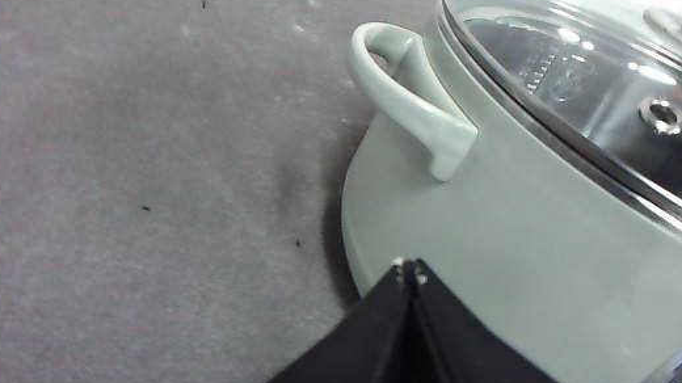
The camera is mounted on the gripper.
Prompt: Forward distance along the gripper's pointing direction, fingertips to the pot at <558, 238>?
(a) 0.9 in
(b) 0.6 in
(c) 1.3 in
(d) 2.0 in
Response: (d) 2.0 in

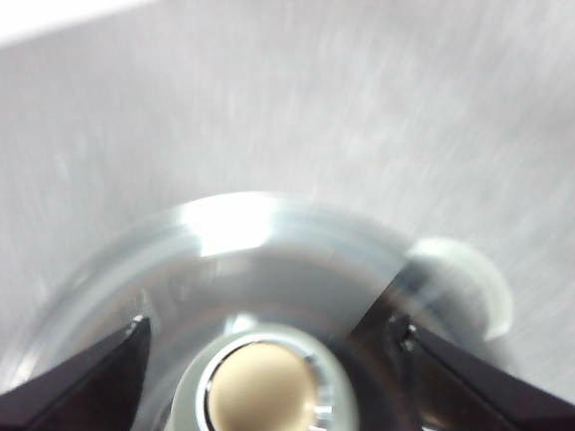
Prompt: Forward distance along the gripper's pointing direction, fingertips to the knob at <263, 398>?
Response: 0.7 in

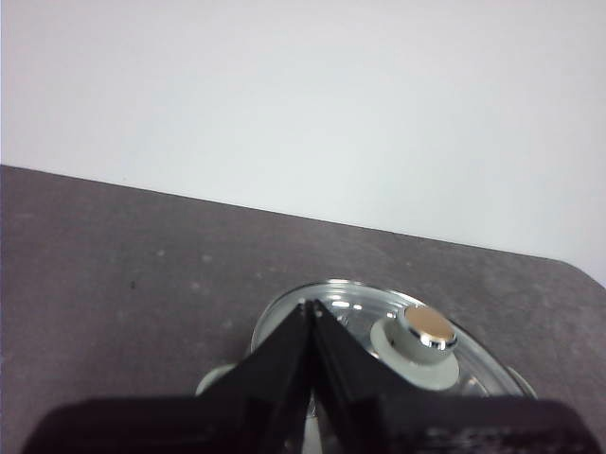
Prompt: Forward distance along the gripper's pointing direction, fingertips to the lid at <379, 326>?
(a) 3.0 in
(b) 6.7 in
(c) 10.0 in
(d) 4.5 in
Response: (b) 6.7 in

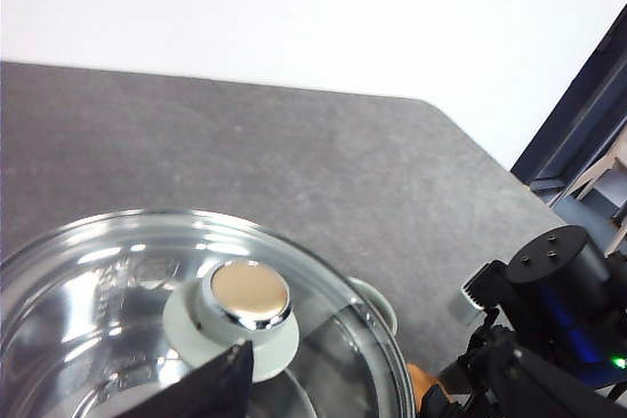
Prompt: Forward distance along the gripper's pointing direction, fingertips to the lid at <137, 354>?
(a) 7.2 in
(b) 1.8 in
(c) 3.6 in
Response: (a) 7.2 in

